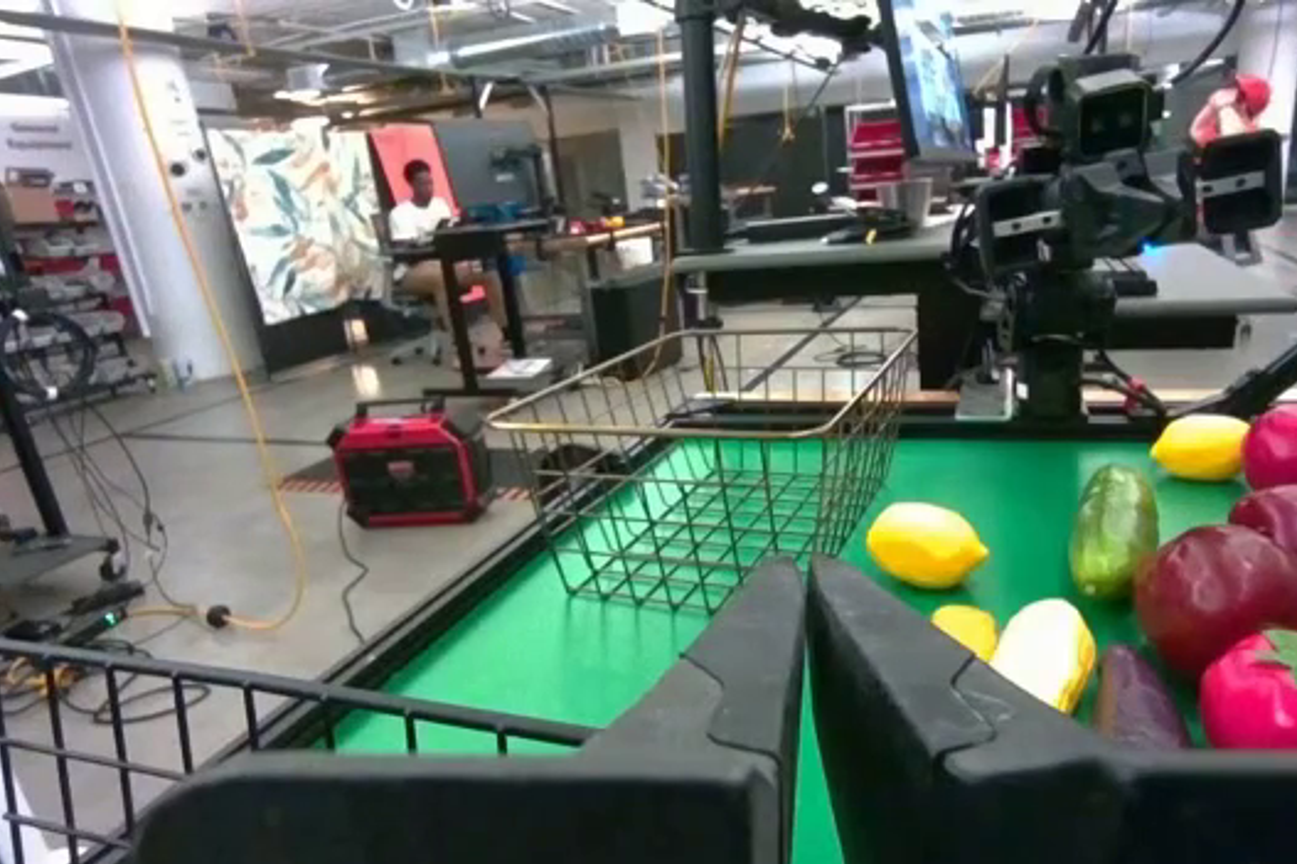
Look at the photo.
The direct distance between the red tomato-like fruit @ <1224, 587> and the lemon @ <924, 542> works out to 15.8 cm.
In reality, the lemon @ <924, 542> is 6.1 cm wide.
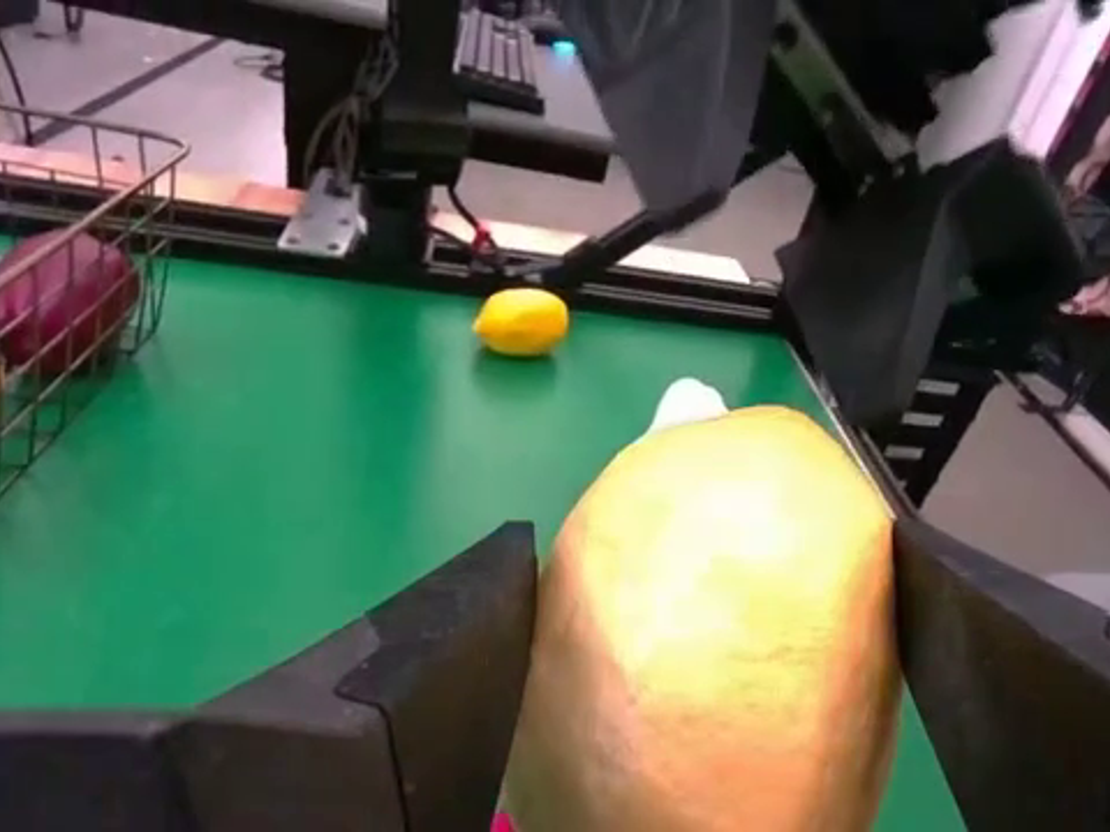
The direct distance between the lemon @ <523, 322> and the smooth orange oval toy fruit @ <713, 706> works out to 48.1 cm.
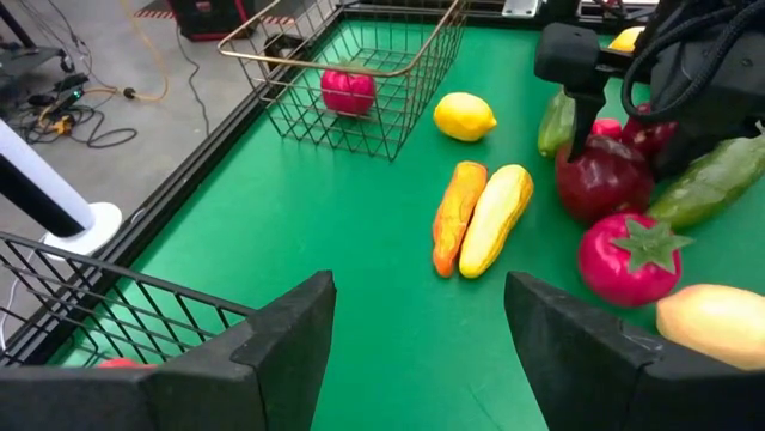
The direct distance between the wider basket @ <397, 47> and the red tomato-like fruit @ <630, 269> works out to 48.8 cm.
